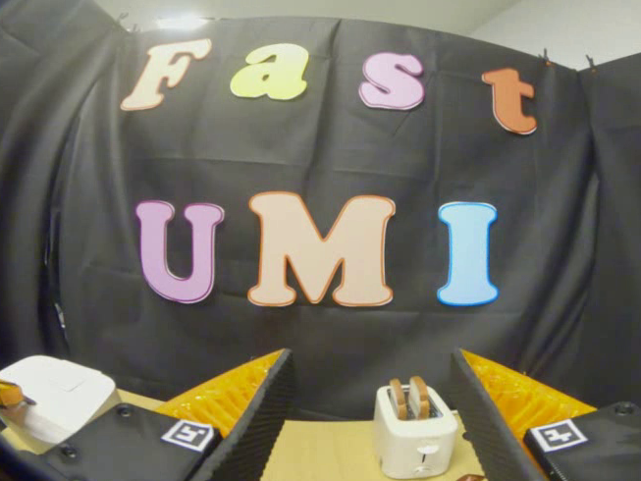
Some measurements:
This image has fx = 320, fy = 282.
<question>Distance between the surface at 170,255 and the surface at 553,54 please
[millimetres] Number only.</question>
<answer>2160</answer>
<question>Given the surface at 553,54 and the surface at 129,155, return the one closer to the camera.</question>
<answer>surface at 129,155</answer>
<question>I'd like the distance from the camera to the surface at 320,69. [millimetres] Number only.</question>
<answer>845</answer>
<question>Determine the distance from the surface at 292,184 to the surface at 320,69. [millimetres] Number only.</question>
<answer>426</answer>
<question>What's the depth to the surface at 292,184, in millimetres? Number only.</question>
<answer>820</answer>
